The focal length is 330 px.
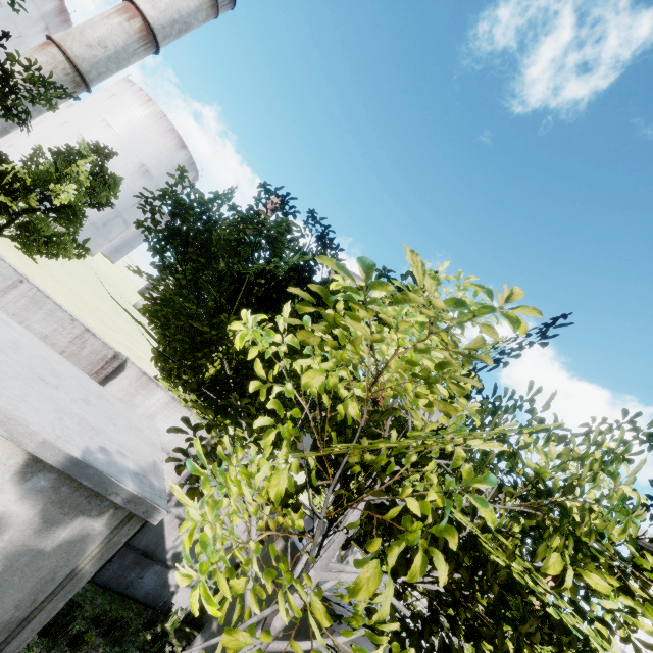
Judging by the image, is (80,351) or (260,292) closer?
(80,351)

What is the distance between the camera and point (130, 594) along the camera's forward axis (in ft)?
23.5

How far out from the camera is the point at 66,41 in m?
38.2

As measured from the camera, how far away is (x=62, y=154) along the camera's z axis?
12.4m

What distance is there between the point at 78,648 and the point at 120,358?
191 inches

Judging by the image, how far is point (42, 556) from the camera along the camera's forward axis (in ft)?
10.2

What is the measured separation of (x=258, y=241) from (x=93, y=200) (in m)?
10.3

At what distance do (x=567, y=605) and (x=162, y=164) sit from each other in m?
95.4

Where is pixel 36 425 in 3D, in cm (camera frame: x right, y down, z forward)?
(-262, 90, 294)

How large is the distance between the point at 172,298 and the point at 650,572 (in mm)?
5509

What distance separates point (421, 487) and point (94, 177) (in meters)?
16.6

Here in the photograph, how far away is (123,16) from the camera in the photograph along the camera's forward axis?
4041 centimetres

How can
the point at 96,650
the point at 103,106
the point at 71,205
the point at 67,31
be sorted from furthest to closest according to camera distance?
the point at 103,106
the point at 67,31
the point at 71,205
the point at 96,650

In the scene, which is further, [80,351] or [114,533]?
[80,351]

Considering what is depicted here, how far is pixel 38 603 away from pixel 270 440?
3.25 m

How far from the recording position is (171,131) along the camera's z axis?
76.8 m

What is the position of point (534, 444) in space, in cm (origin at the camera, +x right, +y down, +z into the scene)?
(203, 115, 319)

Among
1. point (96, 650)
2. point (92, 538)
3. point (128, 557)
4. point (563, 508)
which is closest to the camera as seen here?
point (563, 508)

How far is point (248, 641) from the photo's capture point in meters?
2.50

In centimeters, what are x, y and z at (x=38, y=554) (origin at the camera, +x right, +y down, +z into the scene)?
(-274, 217, 310)

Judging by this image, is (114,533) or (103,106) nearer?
(114,533)

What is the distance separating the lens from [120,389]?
6.55 meters

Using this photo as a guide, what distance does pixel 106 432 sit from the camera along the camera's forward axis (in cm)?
392
